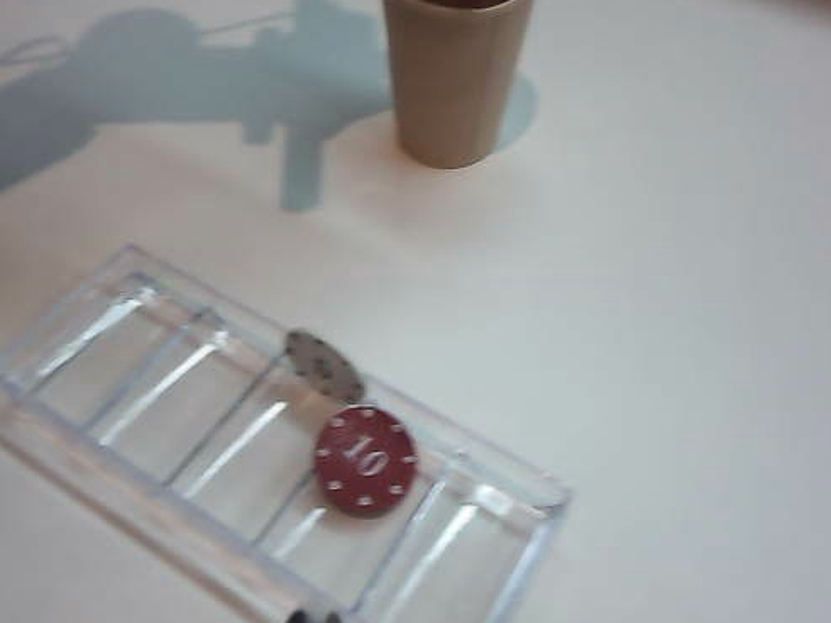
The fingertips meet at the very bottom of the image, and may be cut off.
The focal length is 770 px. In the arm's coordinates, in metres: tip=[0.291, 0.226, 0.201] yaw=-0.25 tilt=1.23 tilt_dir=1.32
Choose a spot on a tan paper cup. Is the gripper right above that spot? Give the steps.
Tan paper cup: pixel (459, 48)
Where the gripper would land: below the image
Error right in the image: about 0.033 m
Error up in the image: about 0.270 m
Image right, in the arm's axes = (cos(yaw), sin(yaw)) = (cos(-0.25), sin(-0.25)) = (0.969, -0.247)
Image up, in the arm's axes = (-sin(yaw), cos(yaw)) = (0.247, 0.969)
Move = error right * image right + error up * image up = 0.033 * (0.969, -0.247) + 0.270 * (0.247, 0.969) = (0.099, 0.253) m
Target = tip + move = (0.291, 0.226) + (0.099, 0.253) = (0.390, 0.479) m
Distance to move = sqrt(0.099^2 + 0.253^2) = 0.272 m
Lined up (within 0.02 m)? 0.272 >= 0.02, so no
